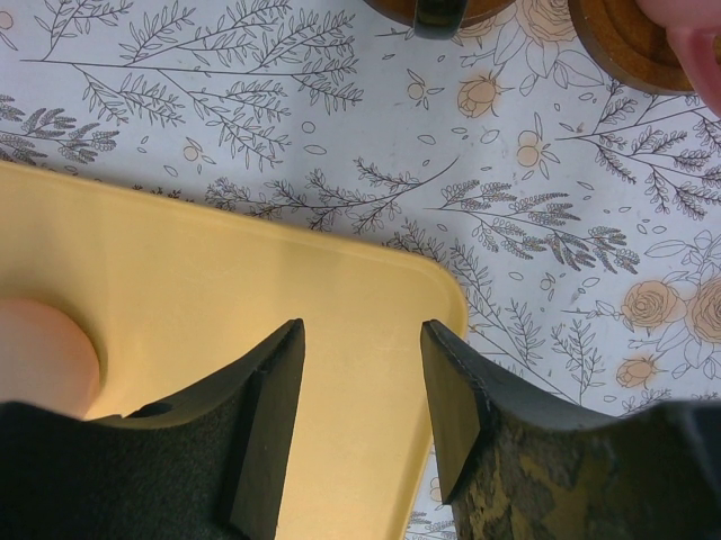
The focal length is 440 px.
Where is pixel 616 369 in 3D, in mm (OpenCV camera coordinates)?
(140, 53, 243)

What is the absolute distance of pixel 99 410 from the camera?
259 mm

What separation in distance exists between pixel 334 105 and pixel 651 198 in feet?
0.55

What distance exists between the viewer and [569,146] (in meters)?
0.22

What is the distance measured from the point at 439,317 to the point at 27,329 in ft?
0.68

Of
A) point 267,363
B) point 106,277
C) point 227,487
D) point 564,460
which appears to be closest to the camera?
point 564,460

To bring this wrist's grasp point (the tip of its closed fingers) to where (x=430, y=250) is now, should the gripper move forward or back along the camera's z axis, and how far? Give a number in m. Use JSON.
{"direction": "forward", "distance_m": 0.082}

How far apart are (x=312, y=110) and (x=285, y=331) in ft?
0.43

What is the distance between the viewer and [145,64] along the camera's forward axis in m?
0.21

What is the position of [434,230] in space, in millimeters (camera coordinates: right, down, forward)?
(36, -23, 229)

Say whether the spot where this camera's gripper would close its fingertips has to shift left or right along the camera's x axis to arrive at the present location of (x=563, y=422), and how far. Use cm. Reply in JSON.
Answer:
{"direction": "right", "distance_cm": 3.0}

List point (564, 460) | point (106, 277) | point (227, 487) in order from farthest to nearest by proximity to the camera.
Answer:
1. point (106, 277)
2. point (227, 487)
3. point (564, 460)

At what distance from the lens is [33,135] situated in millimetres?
225

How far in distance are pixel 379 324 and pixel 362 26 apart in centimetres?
14.9

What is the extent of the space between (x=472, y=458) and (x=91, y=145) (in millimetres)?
238

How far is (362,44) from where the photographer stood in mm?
209

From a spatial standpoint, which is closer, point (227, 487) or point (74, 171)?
point (227, 487)

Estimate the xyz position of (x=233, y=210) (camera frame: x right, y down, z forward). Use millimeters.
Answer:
(-68, -34, 231)

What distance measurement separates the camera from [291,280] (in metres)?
0.24

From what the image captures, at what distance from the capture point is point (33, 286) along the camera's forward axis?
9.59 inches

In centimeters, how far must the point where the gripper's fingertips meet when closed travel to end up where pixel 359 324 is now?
9.2

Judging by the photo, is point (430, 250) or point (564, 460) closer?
point (564, 460)

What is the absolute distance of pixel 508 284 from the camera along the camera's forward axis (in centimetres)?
23.4

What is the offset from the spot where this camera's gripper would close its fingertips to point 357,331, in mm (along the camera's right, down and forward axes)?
(-3, 12, 93)

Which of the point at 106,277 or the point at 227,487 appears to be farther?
the point at 106,277

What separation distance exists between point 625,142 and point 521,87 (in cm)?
5.9

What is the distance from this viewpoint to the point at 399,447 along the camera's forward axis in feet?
0.84
